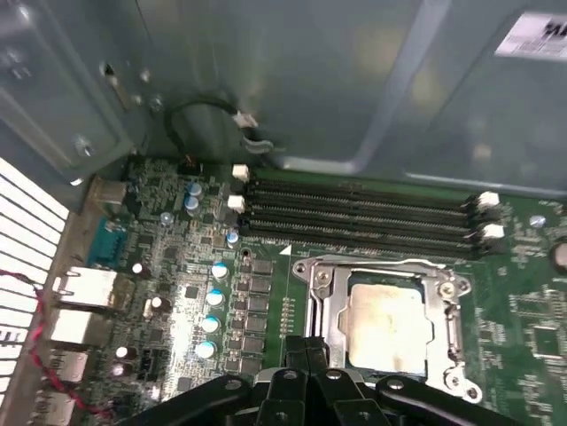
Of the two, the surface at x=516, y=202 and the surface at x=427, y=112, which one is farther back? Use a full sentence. Depth comparison of the surface at x=516, y=202 and the surface at x=427, y=112: the farther is the surface at x=516, y=202.
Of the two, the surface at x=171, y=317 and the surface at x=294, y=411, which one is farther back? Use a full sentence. Depth comparison of the surface at x=171, y=317 and the surface at x=294, y=411: the farther is the surface at x=171, y=317.
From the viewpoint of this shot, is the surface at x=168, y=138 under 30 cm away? Yes
